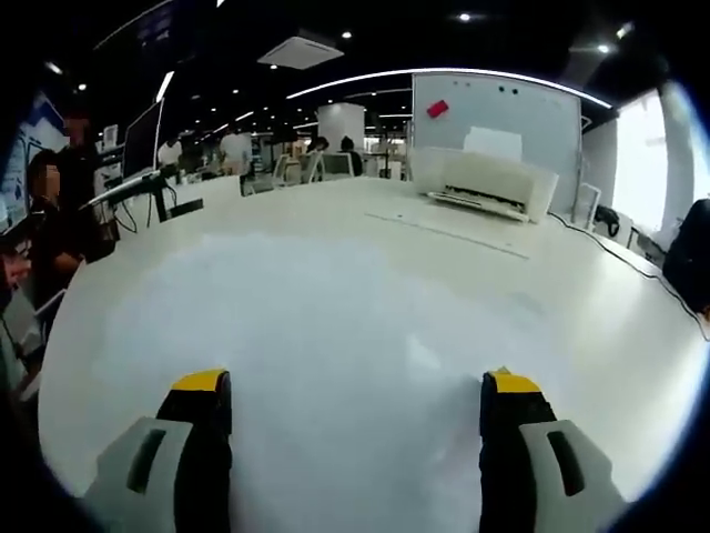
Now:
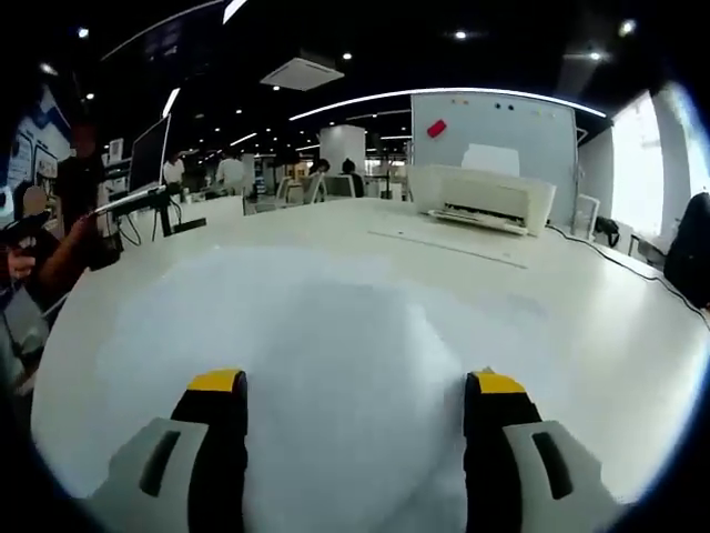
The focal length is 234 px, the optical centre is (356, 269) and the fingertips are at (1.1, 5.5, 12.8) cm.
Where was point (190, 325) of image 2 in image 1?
[181, 322]
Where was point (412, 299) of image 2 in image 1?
[411, 291]
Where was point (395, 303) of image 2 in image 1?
[394, 296]
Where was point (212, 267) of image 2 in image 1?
[205, 256]
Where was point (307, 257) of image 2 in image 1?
[300, 244]
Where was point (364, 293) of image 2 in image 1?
[362, 285]
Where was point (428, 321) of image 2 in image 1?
[429, 315]
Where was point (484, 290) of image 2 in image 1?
[482, 283]
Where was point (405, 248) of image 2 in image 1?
[405, 234]
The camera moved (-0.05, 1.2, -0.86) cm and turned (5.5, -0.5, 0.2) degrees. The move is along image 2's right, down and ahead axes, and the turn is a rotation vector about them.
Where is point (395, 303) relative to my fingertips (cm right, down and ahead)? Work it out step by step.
Match in image 1: (394, 296)
Lens distortion: small
Corrected for the turn = (394, 296) rotated by (-5.5, 0.5, -0.2) degrees = (397, 319)
Disparity in y = 319 - 303 = 16 px
Pixels from centre = 319 - 269 = 50 px
Depth = (focal length × move down - pixels from centre × move ahead) / disparity = (234 × 1.2 - 50 × (-0.86)) / 16 = (280.8 - (-43)) / 16 = 323.8 / 16 = 20.2 cm
Right of the camera = (x - centre x) × depth / focal length = (395 - 356) × 20.2 / 234 = 3.4 cm
Down from the camera = (y - centre y) × depth / focal length = (303 - 269) × 20.2 / 234 = 2.9 cm
From the fingertips = (right, down, depth) - fingertips = (3.4, 2.9, 20.2) - (1.1, 5.5, 12.8) = (2.3, -2.6, 7.4) cm
If I closed now, would that point be between the fingertips? no
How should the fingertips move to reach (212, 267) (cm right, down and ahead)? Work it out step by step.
Match in image 1: (205, 256)
Lens distortion: too large to triangulate
Depth ≈ 27.2 cm
Right of the camera ≈ -19.4 cm
Down from the camera ≈ -0.3 cm
From the fingertips = (right, down, depth) - fingertips = (-19.4, -0.3, 27.2) - (1.1, 5.5, 12.8) = (-20.5, -5.8, 14.4) cm
If I closed now, would that point be between the fingertips? no
